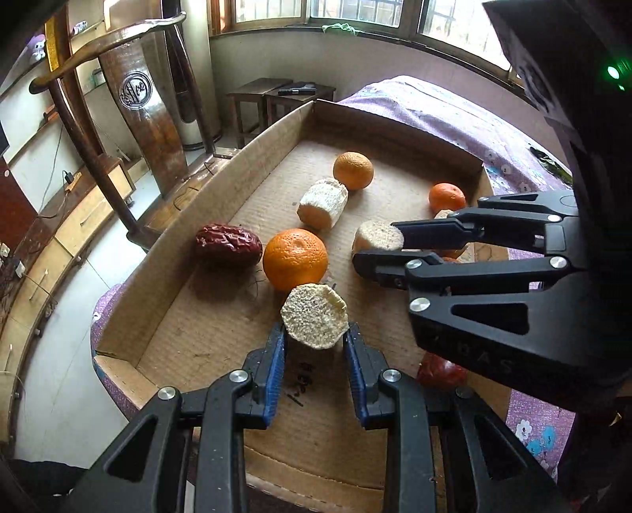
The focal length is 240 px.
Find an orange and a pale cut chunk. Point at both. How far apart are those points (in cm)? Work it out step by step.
Orange: pixel (295, 255), depth ≈ 12.0 cm
Pale cut chunk: pixel (315, 317), depth ≈ 11.2 cm
Difference in the image plane ≈ 3.1 cm
Depth difference = 12.0 − 11.2 = 0.8 cm
Distance = √(difference in the image plane² + depth difference²) = √(3.1² + 0.8²) = 3.2 cm
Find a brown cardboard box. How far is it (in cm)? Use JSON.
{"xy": [185, 323], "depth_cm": 12.9}
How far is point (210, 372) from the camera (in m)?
0.115
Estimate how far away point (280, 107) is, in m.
1.135
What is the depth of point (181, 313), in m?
0.132
